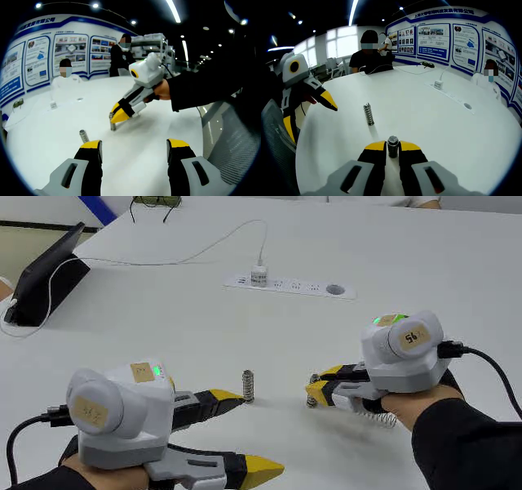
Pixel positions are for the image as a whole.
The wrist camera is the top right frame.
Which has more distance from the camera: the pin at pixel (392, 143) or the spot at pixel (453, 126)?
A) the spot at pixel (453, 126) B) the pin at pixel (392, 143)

A)

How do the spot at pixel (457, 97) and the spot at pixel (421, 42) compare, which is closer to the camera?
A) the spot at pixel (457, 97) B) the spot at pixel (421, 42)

A)

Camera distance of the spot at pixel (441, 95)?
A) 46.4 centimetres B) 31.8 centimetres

B)

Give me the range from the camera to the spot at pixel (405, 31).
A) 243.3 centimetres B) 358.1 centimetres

A)

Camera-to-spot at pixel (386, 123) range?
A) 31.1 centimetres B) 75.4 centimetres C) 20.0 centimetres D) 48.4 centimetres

C)

